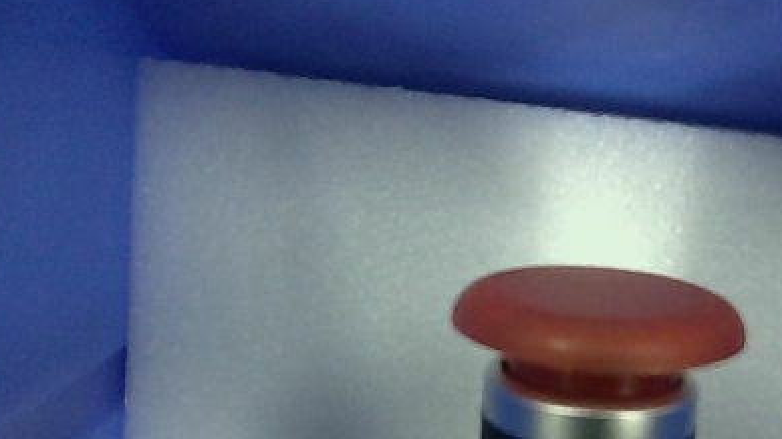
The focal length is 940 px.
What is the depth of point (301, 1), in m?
0.140
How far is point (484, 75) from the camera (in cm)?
15.8
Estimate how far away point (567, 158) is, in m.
0.166
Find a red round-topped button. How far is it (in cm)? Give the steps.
Pixel: (581, 333)
Opposite edges: (455, 326), (743, 342)
Span in the image = √((743 - 455)² + (342 - 326)²) = 288 px
Physical span ≈ 4.3 cm
Distance = focal length × physical span / span in the image = 940 × 4.3 / 288 = 14.0 cm
